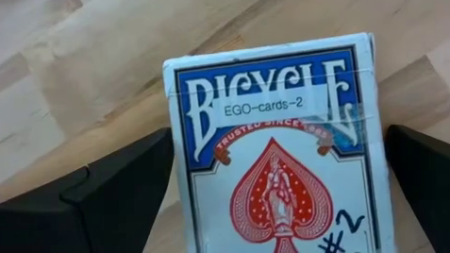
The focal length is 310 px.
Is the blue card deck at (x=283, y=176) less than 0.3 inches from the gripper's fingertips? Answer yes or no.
No
